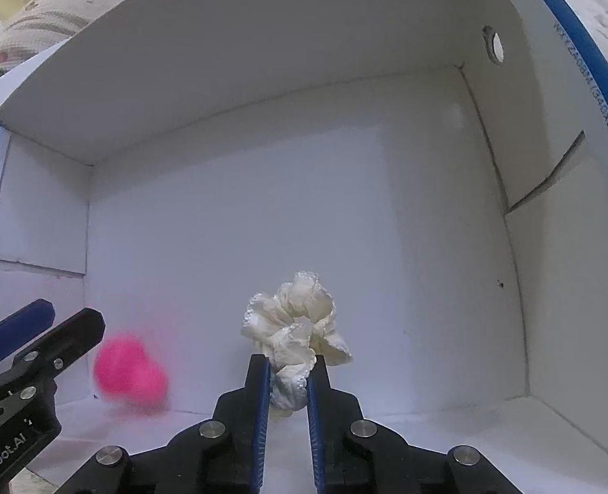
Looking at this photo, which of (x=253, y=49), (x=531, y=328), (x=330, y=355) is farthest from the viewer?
(x=253, y=49)

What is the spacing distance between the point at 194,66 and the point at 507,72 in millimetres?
180

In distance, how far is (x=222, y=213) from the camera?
0.215 meters

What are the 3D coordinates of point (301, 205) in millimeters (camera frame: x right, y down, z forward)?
(-2, -25, 202)

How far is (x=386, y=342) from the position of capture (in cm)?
17.2

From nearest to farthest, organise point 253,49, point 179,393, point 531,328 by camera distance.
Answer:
1. point 531,328
2. point 253,49
3. point 179,393

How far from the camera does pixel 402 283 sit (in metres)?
0.177

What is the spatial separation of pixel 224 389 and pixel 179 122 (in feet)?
0.649

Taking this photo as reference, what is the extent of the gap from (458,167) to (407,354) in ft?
0.367

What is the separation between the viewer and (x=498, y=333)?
15.7 cm

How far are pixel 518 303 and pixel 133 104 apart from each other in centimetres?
27.8

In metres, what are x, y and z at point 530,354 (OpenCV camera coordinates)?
(0.126, 0.055, 0.146)

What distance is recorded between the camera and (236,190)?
21.6cm

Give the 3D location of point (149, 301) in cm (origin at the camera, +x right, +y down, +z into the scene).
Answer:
(-11.1, 3.8, 21.9)

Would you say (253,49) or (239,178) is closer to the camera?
(253,49)

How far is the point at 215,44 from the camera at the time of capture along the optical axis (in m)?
0.166

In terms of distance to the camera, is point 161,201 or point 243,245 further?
point 161,201

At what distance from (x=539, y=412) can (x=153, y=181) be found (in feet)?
0.971

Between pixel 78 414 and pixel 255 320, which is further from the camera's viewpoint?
pixel 78 414

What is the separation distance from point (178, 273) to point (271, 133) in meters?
0.114

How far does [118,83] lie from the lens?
17.7 centimetres

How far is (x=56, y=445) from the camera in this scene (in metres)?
0.119

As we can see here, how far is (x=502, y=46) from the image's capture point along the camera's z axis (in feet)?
0.415
